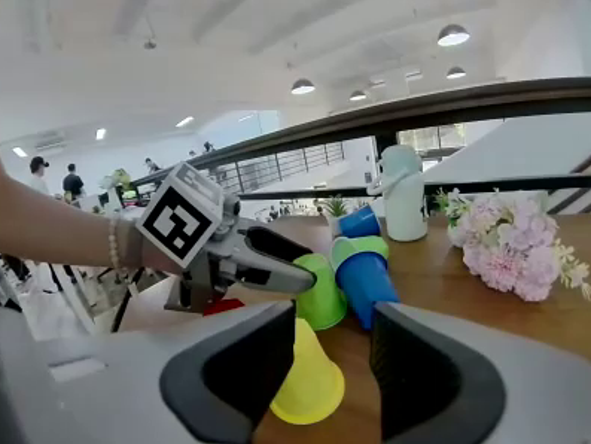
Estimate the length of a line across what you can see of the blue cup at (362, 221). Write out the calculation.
Real span ≈ 8.1 cm
Opposite edges: (339, 227), (377, 219)
Span in pixels = √((377 - 339)² + (227 - 219)²) = 39 px
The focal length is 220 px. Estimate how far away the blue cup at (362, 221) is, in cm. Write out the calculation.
Distance = focal length · real span / span in pixels = 220 · 8.1 / 39 = 45.7 cm
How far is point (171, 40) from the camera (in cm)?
314.4
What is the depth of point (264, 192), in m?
0.940
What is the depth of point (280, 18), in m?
3.555
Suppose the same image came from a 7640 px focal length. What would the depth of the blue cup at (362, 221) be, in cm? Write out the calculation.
Distance = focal length · real span / span in pixels = 7640 · 8.1 / 39 = 1586.8 cm
